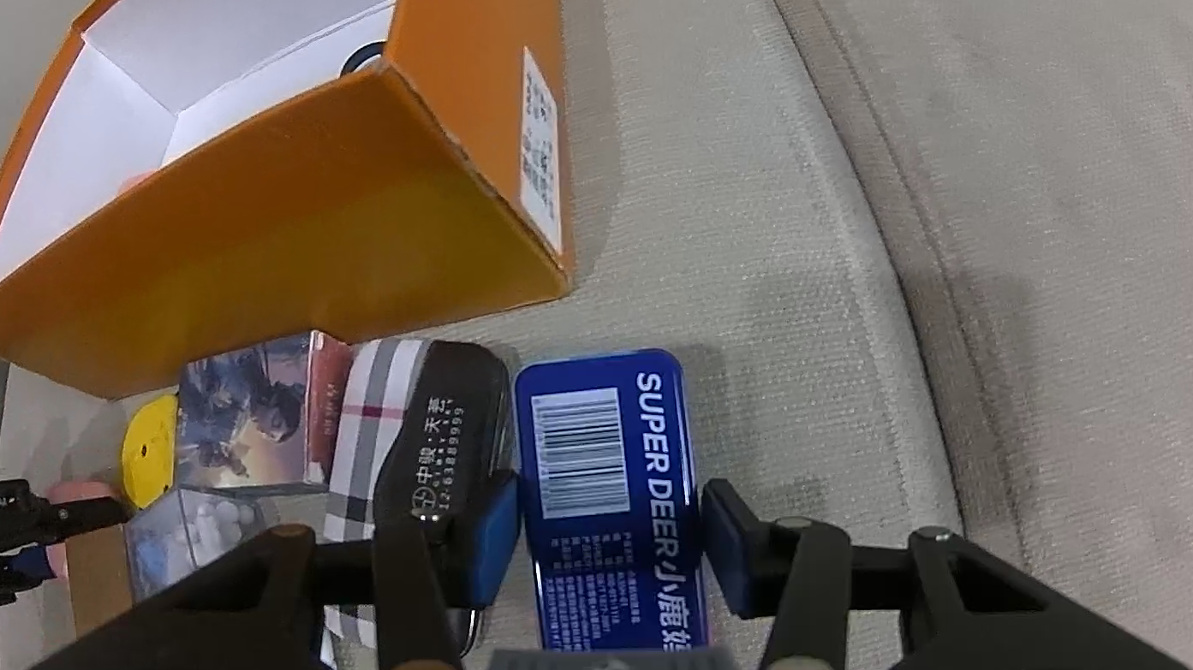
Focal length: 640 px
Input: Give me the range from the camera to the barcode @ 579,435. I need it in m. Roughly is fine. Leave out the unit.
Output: 0.13
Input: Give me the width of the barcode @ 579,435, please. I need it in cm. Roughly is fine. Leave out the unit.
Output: 2
